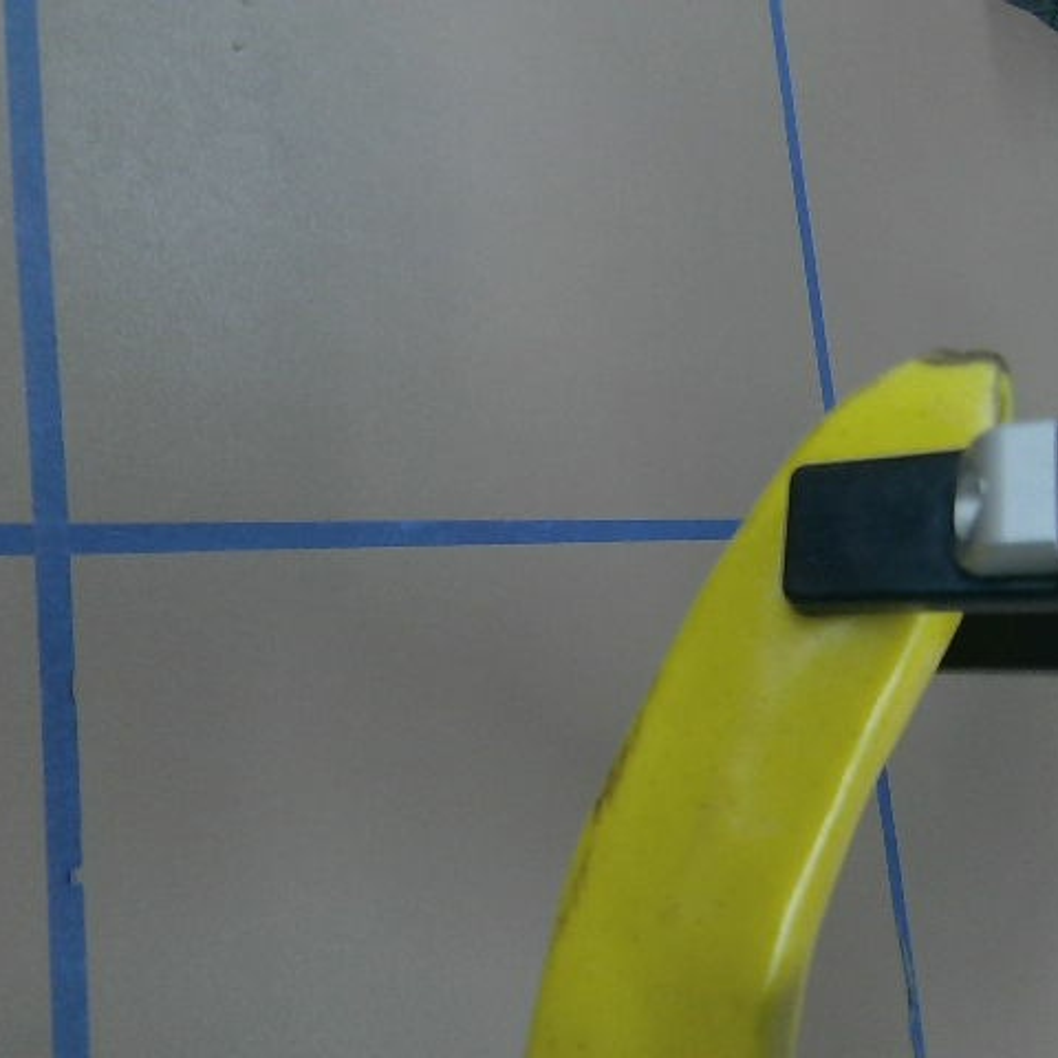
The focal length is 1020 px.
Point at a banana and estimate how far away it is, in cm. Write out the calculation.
Position in the image: (726, 814)
Endpoints: (662, 668), (886, 754)
Span in the image = √((886 − 662)² + (754 − 668)²) = 240 px
Physical span ≈ 3.4 cm
Distance from the camera = focal length × physical span / span in the image = 1020 × 3.4 / 240 = 14.4 cm
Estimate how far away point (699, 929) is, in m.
0.141
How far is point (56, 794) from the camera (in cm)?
30.8
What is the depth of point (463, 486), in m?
0.412
